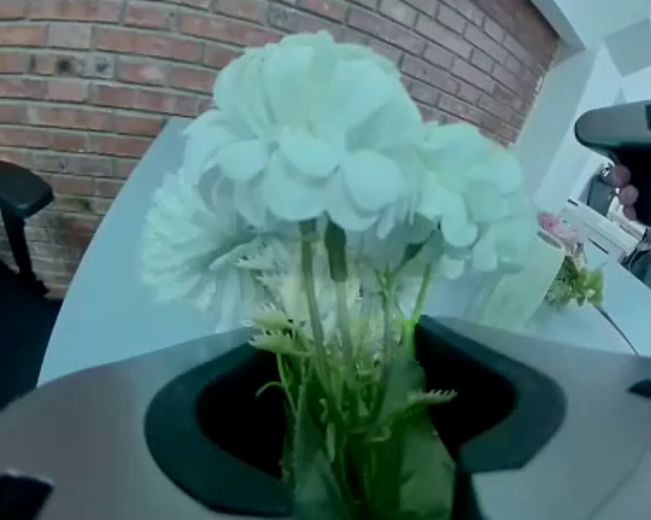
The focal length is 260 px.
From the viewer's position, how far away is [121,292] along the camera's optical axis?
182 millimetres

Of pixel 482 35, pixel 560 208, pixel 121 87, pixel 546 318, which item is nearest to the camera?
pixel 546 318

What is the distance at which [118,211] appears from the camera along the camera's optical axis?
23.9 cm

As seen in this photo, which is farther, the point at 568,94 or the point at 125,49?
the point at 568,94

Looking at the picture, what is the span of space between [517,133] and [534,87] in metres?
0.21

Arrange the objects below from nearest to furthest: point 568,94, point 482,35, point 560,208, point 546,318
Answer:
point 546,318, point 482,35, point 568,94, point 560,208

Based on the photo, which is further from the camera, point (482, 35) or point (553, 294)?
point (482, 35)

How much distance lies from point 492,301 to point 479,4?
2.821 ft

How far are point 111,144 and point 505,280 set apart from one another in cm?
76.0

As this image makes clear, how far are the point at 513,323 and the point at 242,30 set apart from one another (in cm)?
66.6

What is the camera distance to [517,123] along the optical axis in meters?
0.81

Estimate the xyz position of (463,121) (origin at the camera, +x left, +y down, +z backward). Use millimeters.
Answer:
(-474, -454, -727)

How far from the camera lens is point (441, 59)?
0.55 metres

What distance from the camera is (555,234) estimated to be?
30.8cm

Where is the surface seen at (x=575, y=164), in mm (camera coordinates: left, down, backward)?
(-1148, -365, -832)

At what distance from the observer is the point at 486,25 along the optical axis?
495 millimetres

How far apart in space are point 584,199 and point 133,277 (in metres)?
2.66

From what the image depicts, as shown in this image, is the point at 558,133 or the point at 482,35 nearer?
the point at 482,35

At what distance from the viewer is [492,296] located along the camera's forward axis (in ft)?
0.65

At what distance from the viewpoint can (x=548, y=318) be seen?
290mm

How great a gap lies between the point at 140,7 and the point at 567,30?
129.9cm

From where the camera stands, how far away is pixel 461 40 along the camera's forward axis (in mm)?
522

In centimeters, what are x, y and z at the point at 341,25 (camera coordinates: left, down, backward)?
(-2.5, -53.0, -44.0)
